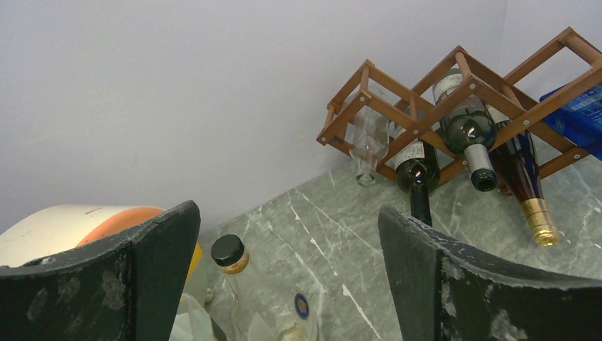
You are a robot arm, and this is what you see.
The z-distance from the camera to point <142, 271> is 9 cm.
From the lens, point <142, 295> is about 10 cm away.
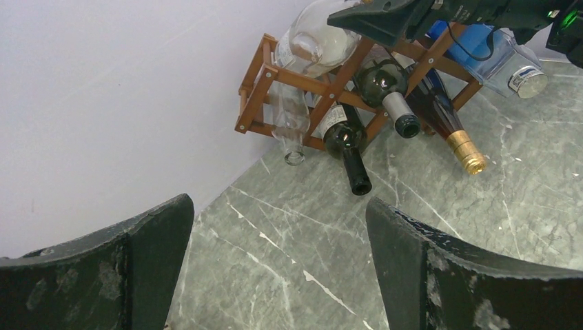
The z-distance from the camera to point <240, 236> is 54 cm.
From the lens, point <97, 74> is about 44 cm away.
